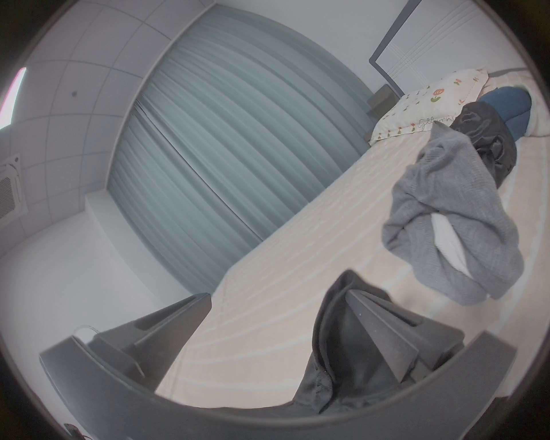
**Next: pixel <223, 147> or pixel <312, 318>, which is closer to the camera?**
Pixel <312, 318> is closest.

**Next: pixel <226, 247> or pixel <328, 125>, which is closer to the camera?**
Pixel <328, 125> is closest.

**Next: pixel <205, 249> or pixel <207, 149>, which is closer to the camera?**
Pixel <207, 149> is closest.

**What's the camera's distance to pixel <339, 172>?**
Maybe 1.18 m.

